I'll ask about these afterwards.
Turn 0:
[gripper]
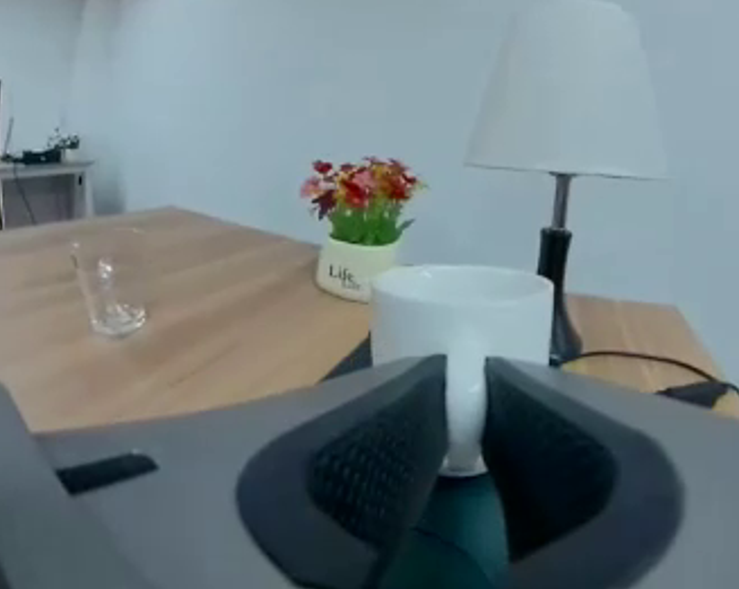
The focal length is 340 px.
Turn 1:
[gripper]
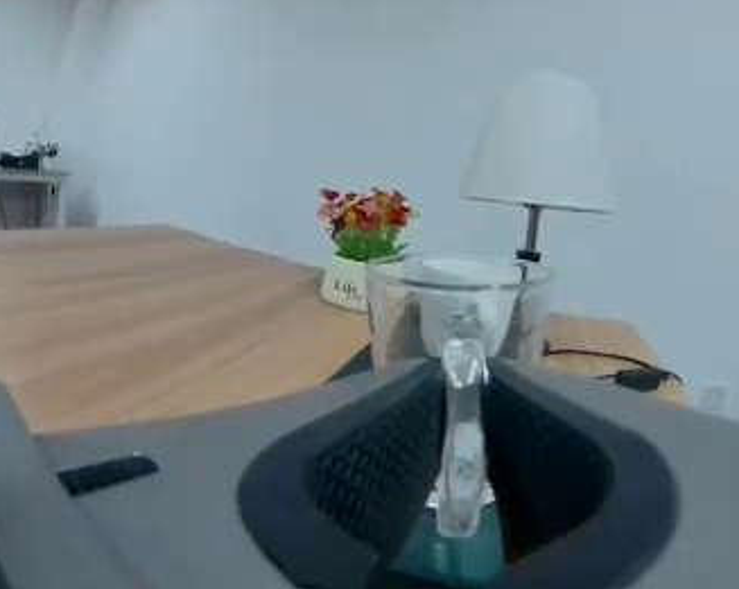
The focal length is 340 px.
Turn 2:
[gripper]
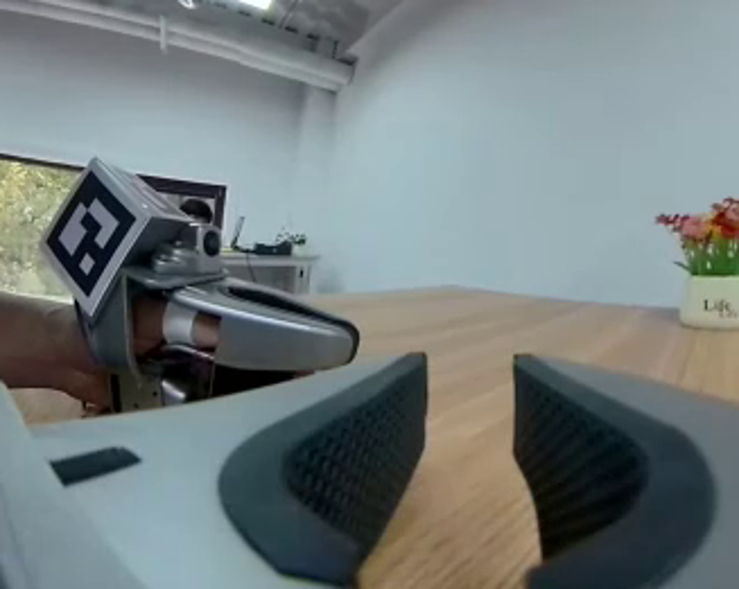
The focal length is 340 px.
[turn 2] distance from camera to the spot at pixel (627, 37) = 70.7 cm
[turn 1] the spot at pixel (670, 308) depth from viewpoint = 76.5 cm
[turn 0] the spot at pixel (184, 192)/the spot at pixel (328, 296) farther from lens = the spot at pixel (184, 192)
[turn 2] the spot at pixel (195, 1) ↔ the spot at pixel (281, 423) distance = 297.2 cm
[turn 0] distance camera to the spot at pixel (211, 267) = 54.8 cm
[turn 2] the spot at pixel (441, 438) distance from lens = 21.3 cm
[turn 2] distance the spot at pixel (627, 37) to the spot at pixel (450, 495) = 135.9 cm
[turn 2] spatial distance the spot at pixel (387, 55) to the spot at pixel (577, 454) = 252.0 cm
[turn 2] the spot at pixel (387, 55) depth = 197.2 cm
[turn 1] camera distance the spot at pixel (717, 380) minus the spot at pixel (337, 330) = 27.7 cm
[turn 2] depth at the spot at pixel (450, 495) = 16.1 cm
